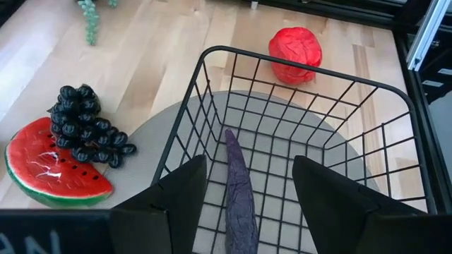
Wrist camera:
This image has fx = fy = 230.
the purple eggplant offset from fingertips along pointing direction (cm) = 13
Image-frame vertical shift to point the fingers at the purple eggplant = down
